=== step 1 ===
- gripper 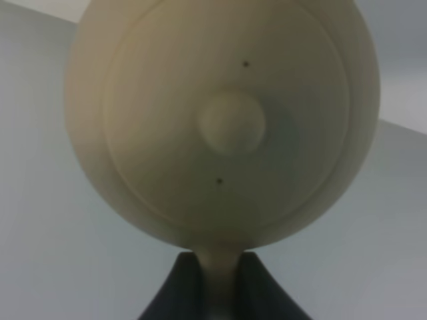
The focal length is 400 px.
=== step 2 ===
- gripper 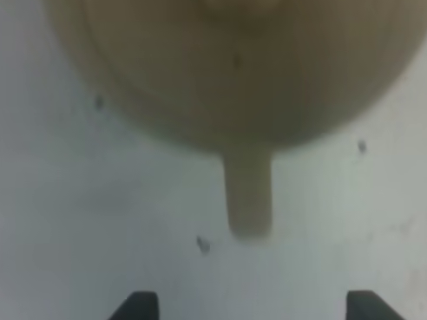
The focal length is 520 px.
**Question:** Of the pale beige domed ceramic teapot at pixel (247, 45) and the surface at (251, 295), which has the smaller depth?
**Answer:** The pale beige domed ceramic teapot at pixel (247, 45).

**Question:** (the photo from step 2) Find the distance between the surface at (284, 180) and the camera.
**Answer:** About 17.9 centimeters.

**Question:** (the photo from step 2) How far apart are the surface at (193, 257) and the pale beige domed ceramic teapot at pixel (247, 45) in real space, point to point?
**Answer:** About 8.0 centimeters.

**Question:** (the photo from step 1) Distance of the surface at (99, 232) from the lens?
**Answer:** About 29.8 centimeters.

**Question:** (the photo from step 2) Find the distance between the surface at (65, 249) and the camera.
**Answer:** About 19.5 centimeters.

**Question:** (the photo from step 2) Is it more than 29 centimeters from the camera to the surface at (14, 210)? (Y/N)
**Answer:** N.

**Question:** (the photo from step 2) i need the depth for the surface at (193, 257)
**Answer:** About 19.4 centimeters.

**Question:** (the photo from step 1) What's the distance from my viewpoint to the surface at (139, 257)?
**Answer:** About 29.5 centimeters.

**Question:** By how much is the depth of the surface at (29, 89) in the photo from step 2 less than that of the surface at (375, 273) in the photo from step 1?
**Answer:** 11.5 centimeters.

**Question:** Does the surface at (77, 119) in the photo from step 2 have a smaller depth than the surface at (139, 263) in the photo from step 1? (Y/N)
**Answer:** Y.

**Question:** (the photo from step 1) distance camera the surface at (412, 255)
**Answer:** About 28.2 centimeters.

